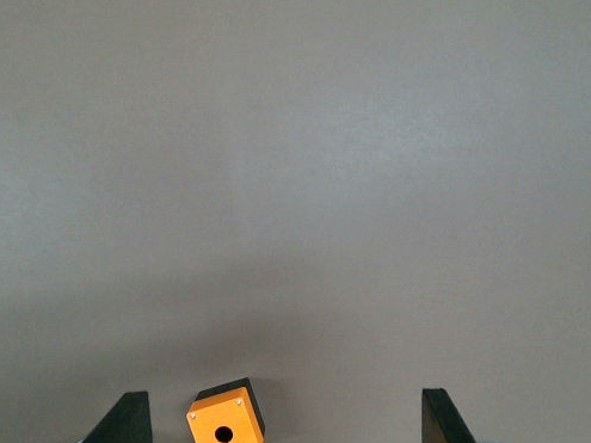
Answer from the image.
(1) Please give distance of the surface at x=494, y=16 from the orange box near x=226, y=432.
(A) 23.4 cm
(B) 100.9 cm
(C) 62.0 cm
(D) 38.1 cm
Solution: C
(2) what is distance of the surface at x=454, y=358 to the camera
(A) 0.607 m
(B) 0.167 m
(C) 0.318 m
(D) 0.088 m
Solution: A
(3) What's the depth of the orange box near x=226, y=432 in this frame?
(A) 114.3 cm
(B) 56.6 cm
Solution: B
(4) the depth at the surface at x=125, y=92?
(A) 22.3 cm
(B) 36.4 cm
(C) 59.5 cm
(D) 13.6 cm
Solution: C
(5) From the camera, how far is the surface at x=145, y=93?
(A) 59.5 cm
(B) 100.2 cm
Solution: A
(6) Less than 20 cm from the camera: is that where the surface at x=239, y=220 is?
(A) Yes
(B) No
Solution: B
